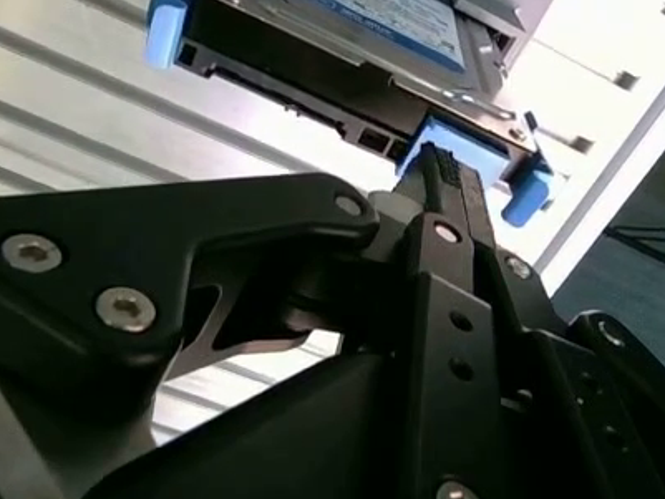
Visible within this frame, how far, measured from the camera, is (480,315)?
9.7cm

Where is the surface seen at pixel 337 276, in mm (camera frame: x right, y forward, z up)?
(1, 110, -4)

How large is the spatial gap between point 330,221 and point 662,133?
0.29m

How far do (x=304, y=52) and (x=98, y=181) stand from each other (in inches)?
9.53

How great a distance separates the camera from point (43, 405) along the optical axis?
76 millimetres

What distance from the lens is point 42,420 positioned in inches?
2.92

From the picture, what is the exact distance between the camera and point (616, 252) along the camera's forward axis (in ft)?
4.40

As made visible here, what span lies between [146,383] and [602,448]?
0.05 m

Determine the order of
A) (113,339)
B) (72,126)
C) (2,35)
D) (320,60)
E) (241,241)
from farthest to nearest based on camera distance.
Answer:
(72,126) → (2,35) → (320,60) → (241,241) → (113,339)

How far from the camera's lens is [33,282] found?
2.94 inches

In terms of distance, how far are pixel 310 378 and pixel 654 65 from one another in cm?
30.2

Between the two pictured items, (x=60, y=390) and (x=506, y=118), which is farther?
(x=506, y=118)

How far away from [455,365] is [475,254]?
0.04 m

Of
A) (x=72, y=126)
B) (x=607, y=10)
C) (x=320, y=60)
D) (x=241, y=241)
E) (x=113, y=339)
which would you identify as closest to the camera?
(x=113, y=339)

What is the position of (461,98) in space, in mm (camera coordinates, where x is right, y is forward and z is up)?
(37, 182, 43)

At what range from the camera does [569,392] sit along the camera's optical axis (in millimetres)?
87

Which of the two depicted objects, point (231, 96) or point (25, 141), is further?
point (25, 141)

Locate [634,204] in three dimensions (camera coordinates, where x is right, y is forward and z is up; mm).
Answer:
(597, 1246, 88)

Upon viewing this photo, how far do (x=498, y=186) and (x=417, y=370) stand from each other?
117mm

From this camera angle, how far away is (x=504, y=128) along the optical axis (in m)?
0.18

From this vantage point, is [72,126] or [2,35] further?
[72,126]

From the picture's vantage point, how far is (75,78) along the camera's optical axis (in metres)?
0.35

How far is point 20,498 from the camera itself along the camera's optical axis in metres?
0.07
